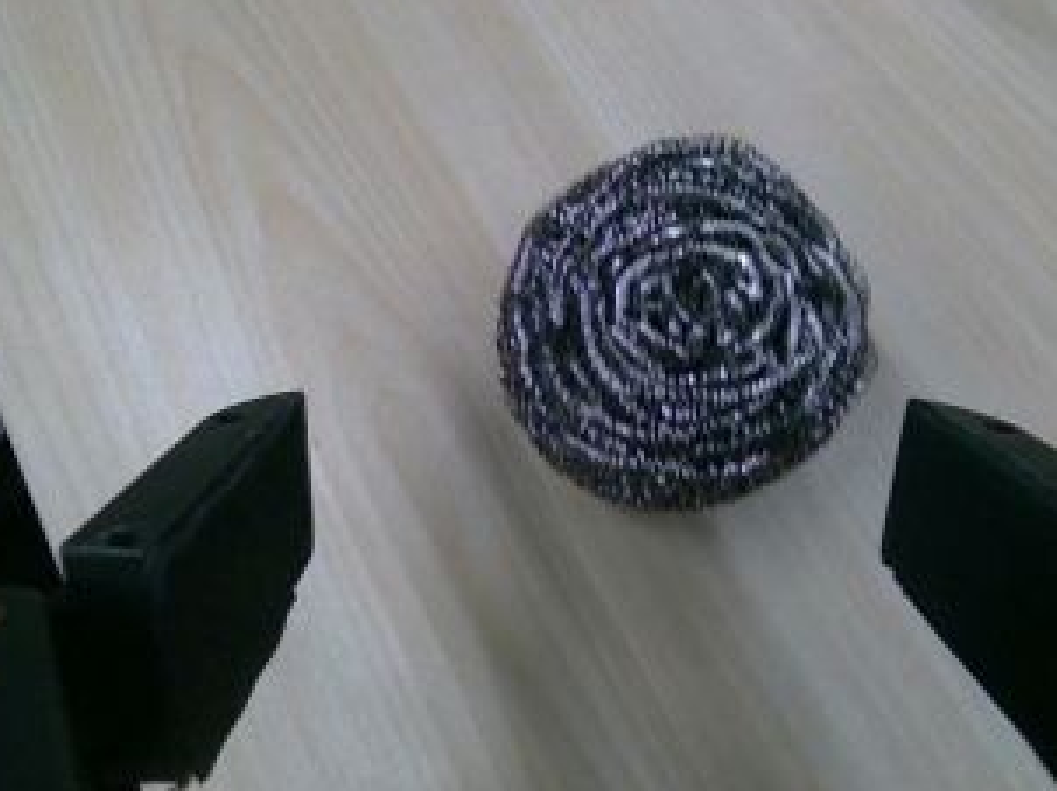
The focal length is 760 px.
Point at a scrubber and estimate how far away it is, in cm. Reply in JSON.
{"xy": [687, 320], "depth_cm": 11.0}
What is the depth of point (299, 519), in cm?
9.1
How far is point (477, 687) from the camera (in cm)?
13.8
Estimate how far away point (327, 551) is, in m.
0.14
